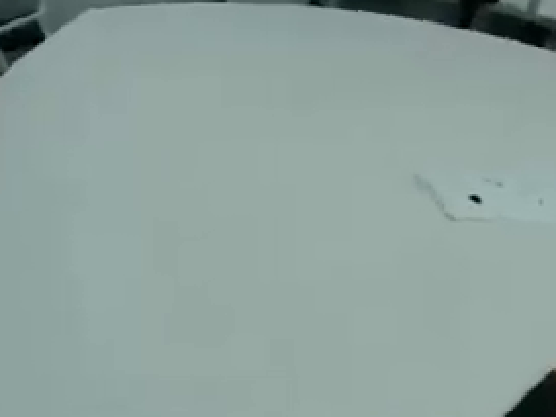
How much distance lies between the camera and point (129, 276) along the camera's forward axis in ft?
0.697

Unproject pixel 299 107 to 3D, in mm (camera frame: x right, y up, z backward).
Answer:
(17, 89, -376)

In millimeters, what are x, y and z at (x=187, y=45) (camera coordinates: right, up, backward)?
(-119, 200, -506)

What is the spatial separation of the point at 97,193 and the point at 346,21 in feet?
1.810

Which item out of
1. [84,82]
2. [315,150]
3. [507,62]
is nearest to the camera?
[315,150]

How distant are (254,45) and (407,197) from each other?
1.083ft

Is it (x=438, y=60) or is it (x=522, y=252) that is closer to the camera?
(x=522, y=252)

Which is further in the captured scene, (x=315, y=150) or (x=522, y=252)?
(x=315, y=150)

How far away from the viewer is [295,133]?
0.335m

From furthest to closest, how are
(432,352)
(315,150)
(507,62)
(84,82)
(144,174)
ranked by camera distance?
(507,62) → (84,82) → (315,150) → (144,174) → (432,352)

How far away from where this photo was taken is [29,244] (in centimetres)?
22.7

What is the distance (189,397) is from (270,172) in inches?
6.50

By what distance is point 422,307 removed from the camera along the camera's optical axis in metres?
0.204

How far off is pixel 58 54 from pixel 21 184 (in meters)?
0.315

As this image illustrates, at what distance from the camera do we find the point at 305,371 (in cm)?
17.5

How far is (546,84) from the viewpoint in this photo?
554 millimetres

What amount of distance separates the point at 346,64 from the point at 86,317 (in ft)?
1.313

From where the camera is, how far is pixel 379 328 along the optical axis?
0.635 ft

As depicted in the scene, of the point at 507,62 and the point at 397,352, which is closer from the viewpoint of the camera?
the point at 397,352

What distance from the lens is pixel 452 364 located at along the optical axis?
17.6 cm

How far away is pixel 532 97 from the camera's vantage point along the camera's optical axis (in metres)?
0.486

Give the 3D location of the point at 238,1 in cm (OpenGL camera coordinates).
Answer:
(-26.2, 113.3, -219.3)

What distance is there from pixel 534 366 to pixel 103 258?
0.229 m
